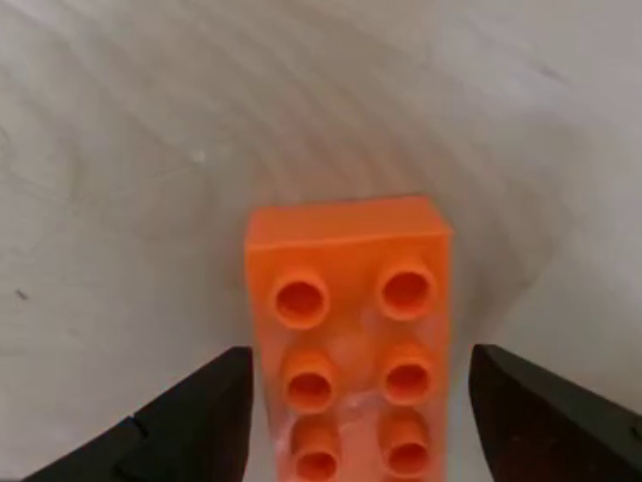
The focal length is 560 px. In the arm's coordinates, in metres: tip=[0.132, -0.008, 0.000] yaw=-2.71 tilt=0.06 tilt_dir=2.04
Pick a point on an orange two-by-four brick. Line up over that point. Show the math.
Orange two-by-four brick: pixel (345, 388)
Spot straight below the gripper: (358, 366)
Error right in the picture ≈ -0.004 m
Error up in the picture ≈ 0.003 m
Picture right, in the arm's axes = (cos(yaw), sin(yaw)) = (cos(-2.71), sin(-2.71)) = (-0.908, -0.418)
Picture up, in the arm's axes = (-sin(yaw), cos(yaw)) = (0.418, -0.908)
Move = error right × picture right + error up × picture up = -0.004 × (-0.908, -0.418) + 0.003 × (0.418, -0.908) = (0.005, -0.001) m
Target = tip + move = (0.132, -0.008) + (0.005, -0.001) = (0.137, -0.009) m
Length of the move = √(0.005² + (-0.001)²) = 0.005 m
Already lined up (within 0.02 m)? 0.005 < 0.02, so yes
